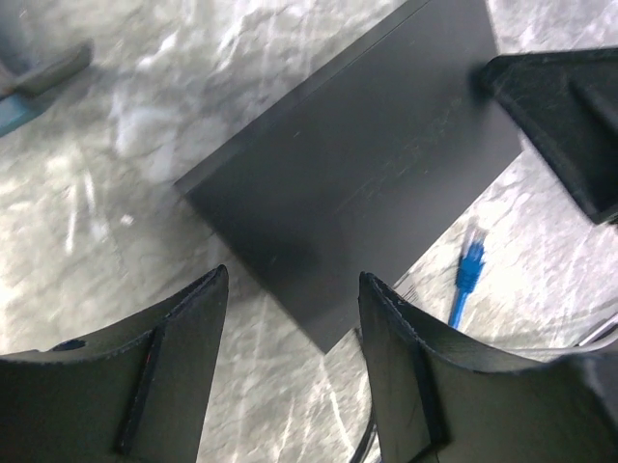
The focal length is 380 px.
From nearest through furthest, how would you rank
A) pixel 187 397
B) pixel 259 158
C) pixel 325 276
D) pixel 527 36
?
pixel 187 397 < pixel 259 158 < pixel 325 276 < pixel 527 36

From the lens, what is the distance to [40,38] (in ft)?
0.38

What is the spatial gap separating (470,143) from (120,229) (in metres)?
0.17

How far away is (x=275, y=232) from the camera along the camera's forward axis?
147 mm

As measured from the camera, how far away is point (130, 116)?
0.13 metres

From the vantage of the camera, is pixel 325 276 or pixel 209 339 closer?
pixel 209 339

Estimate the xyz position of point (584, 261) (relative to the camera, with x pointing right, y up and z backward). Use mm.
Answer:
(254, -26, -343)

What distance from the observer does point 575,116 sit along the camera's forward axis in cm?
14.6

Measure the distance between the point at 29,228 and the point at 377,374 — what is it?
125 millimetres

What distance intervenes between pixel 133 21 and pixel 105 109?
0.102 ft

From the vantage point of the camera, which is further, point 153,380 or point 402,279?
point 402,279

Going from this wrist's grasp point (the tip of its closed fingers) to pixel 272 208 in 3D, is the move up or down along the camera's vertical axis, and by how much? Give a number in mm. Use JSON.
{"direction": "up", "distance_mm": 27}

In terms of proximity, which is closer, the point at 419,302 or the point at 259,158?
the point at 259,158

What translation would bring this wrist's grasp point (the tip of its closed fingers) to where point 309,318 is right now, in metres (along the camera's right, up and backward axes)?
(0.007, -0.020, -0.018)

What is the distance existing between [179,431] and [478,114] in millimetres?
183

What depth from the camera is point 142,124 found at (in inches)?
5.39

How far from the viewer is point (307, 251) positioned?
15.6 cm

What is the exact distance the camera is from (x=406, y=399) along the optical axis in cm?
7.9

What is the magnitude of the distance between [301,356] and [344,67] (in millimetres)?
144

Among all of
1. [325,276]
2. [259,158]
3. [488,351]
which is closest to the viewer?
[488,351]

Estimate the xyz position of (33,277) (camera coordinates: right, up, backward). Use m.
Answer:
(-0.097, -0.015, -0.132)

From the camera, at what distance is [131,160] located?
138 millimetres

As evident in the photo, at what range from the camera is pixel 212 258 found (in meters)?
0.16

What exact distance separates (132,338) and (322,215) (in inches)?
3.60

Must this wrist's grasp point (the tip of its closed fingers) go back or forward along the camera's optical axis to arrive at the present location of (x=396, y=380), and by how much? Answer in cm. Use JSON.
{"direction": "back", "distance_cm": 6.2}

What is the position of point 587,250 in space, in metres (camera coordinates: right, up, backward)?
(0.254, -0.015, -0.339)

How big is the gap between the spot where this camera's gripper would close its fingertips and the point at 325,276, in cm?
2.1
